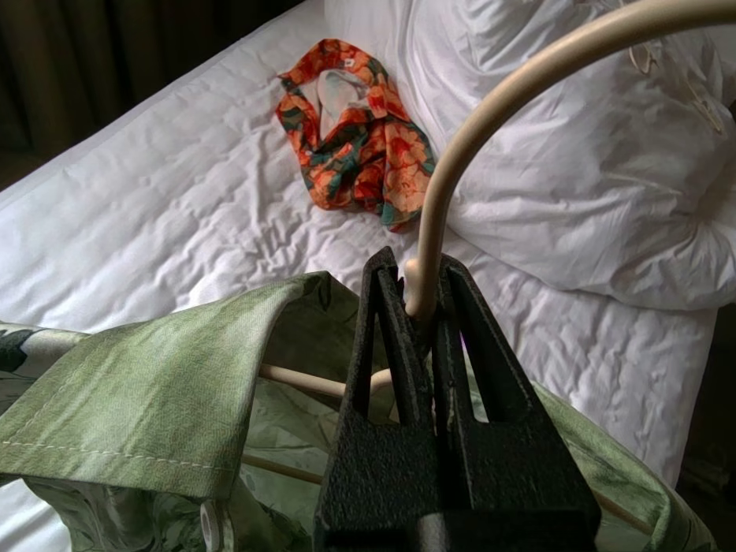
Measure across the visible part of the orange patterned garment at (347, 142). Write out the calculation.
Real size ≈ 22.2 cm
Endpoints: (302, 171), (403, 109)
Apparent size = √((403 - 302)² + (171 - 109)²) = 119 px
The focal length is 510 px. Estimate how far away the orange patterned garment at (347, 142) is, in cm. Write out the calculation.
Distance = focal length × real size / apparent size = 510 × 22.2 / 119 = 95.1 cm
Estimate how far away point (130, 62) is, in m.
1.579
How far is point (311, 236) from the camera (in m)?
0.901
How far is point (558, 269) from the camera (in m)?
0.915
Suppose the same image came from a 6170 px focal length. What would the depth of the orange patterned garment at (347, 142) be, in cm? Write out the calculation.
Distance = focal length × real size / apparent size = 6170 × 22.2 / 119 = 1151.0 cm
